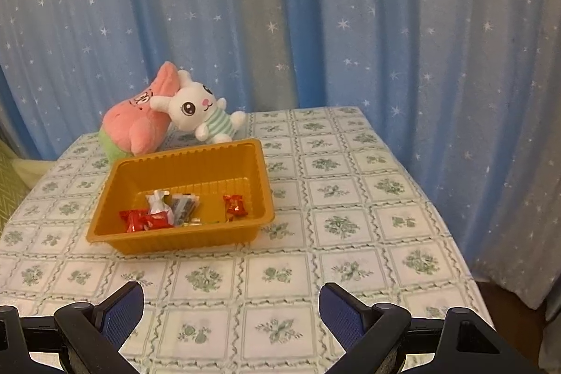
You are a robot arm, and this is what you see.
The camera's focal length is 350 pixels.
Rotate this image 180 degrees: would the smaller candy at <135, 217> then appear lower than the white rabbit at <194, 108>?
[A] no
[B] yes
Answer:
[A]
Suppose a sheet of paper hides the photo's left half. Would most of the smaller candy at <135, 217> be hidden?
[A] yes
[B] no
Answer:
[A]
